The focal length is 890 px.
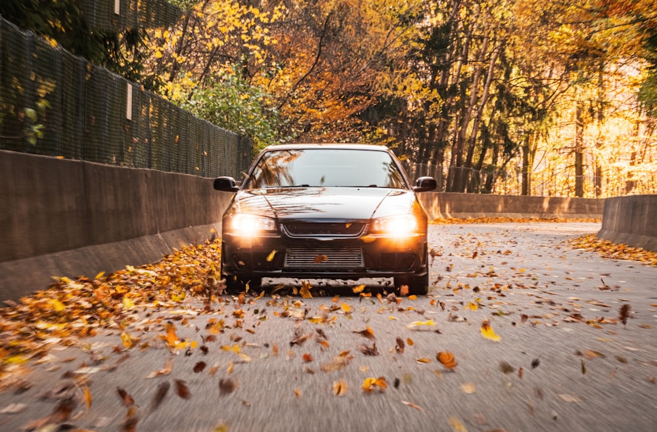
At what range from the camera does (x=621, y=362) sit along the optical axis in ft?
18.5

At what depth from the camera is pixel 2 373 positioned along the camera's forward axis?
509 cm

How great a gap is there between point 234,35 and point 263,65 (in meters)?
1.60

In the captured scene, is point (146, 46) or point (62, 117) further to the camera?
point (146, 46)

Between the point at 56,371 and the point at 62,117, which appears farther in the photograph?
the point at 62,117

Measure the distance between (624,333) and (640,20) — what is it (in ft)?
35.5

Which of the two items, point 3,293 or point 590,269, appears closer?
point 3,293

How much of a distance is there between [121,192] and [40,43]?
193cm

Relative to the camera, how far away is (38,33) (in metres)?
12.9

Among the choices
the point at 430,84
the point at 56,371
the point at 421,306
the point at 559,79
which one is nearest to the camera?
the point at 56,371

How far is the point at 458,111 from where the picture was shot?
4638 centimetres

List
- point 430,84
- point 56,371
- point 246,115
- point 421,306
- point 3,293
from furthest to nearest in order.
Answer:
point 430,84, point 246,115, point 421,306, point 3,293, point 56,371

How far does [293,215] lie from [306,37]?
25784mm

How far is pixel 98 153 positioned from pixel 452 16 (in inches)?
1257

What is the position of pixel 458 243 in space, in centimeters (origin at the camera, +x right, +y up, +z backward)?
(282, -59, -1930)

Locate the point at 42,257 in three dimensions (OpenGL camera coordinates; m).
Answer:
(-2.57, -0.37, -8.01)

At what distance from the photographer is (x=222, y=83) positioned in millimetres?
26531

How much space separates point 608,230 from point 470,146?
2439cm

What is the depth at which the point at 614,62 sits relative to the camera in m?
22.5

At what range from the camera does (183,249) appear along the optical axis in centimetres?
1323

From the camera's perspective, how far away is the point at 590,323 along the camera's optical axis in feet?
24.1

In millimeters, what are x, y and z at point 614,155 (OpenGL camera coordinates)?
(18669, 3965, -58125)

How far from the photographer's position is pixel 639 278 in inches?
467
